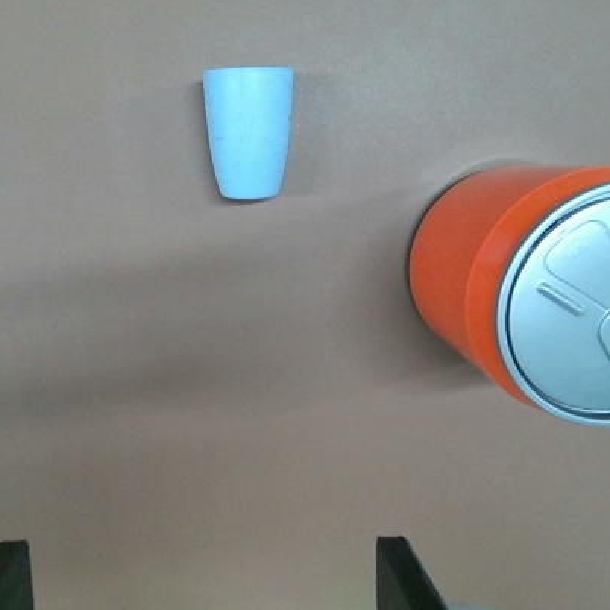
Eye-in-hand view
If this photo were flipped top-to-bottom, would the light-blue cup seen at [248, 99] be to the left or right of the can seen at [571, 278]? Left.
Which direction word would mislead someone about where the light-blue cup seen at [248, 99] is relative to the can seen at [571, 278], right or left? Right.
